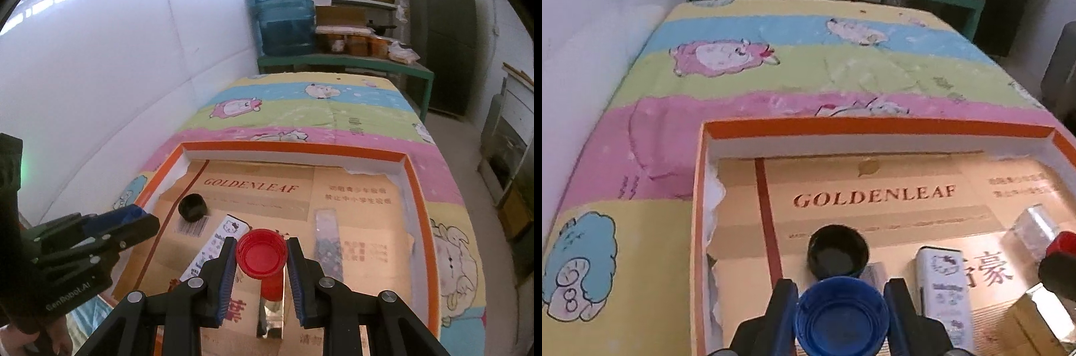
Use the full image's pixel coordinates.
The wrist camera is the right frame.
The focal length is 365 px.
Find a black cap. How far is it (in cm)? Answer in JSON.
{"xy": [838, 251], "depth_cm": 18.2}
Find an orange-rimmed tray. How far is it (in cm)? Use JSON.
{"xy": [877, 129], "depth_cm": 25.1}
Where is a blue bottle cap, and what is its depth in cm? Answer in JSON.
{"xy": [840, 324], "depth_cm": 11.6}
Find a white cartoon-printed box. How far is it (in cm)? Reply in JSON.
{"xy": [944, 297], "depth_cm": 16.8}
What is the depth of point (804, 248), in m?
0.191
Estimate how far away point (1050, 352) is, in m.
0.156
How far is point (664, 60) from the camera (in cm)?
34.7
